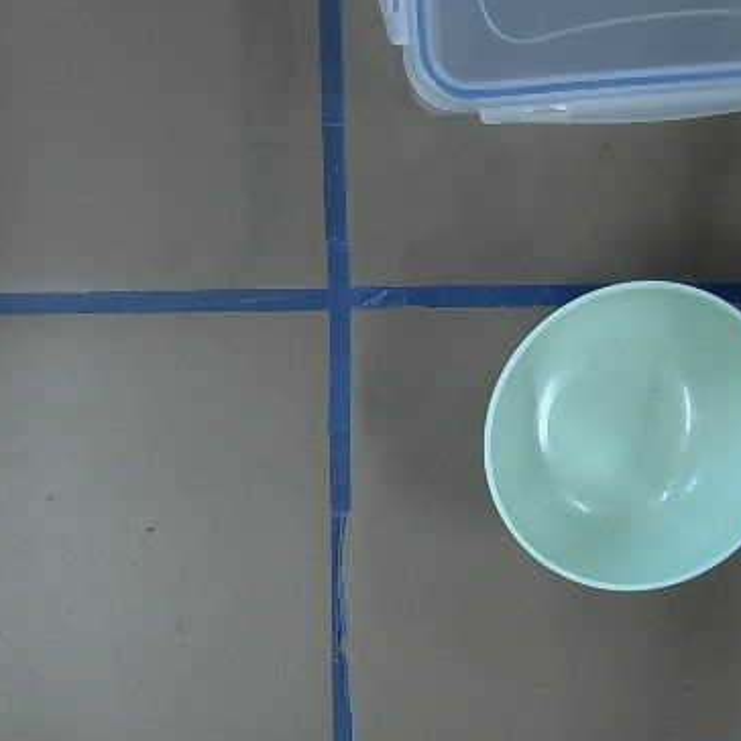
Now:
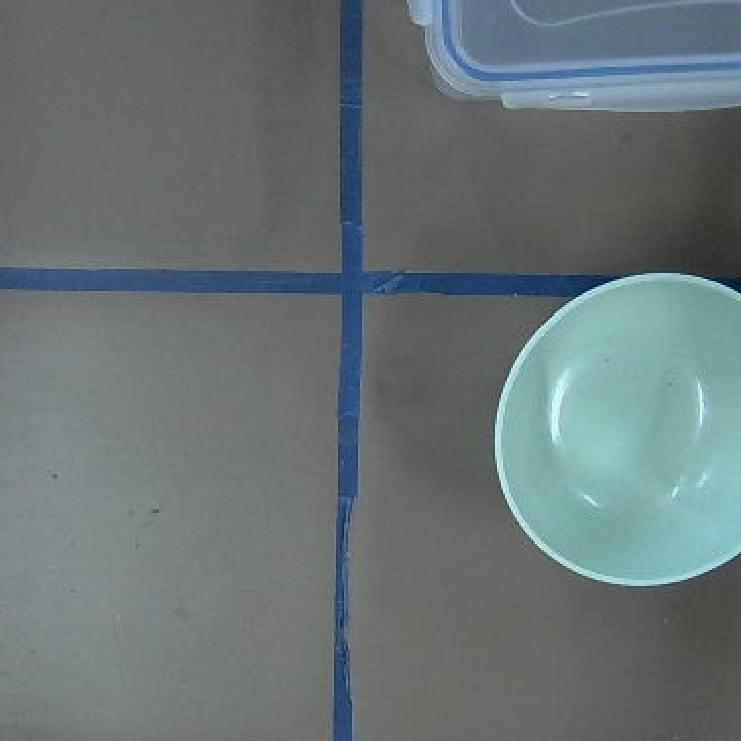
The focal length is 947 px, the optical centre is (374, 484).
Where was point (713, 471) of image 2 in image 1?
[702, 474]
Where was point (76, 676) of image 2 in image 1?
[76, 696]
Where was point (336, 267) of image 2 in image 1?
[323, 283]
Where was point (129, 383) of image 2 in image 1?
[121, 404]
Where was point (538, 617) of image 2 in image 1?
[533, 624]
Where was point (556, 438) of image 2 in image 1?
[545, 446]
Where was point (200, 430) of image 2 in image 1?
[193, 448]
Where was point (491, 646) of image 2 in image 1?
[488, 654]
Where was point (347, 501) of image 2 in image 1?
[340, 515]
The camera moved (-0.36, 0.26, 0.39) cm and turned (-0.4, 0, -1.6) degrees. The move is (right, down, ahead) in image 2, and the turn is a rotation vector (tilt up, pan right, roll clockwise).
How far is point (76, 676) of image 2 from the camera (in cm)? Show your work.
Same point in image 1: (76, 696)
Lens distortion: small
Without the rotation = (76, 696) rotated by (0.4, 0, 1.6) degrees = (71, 681)
Disparity in x = 71 - 76 = -5 px, too small to triangulate
Depth by eye: about 47.8 cm
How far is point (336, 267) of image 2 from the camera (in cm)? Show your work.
Same point in image 1: (323, 283)
Lens distortion: small
Without the rotation = (323, 283) rotated by (0.4, 0, 1.6) degrees = (329, 275)
Disparity in y = 275 - 267 = 8 px, too small to triangulate
Depth by eye: about 43.7 cm
